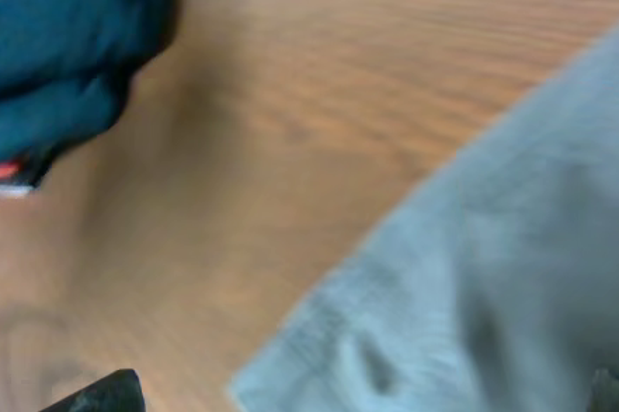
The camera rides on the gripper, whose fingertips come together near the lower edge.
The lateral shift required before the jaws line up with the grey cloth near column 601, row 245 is 9.1 cm right.
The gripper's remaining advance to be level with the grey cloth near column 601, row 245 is 8.6 cm.
